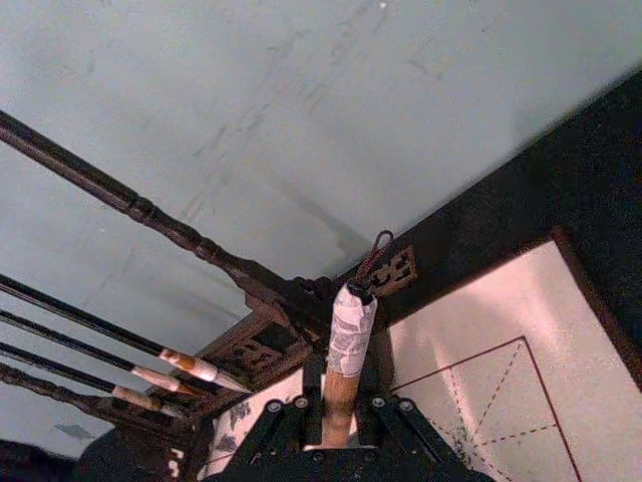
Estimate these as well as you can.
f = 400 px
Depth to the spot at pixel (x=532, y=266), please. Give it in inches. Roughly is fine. 10
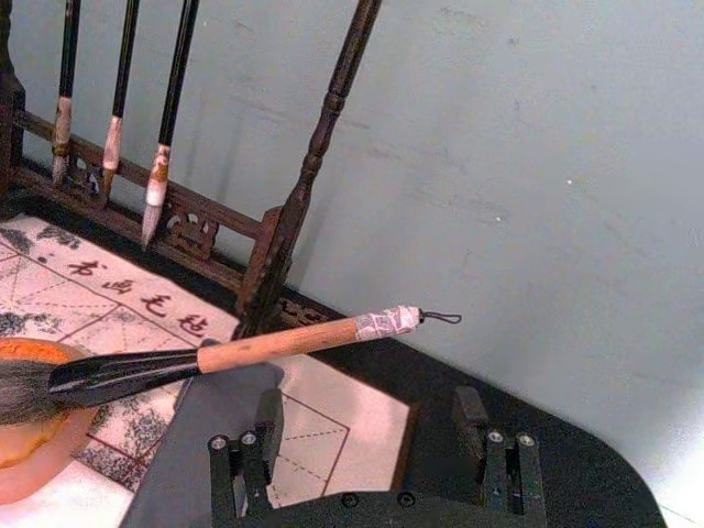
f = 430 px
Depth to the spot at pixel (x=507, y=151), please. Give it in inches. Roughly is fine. 14
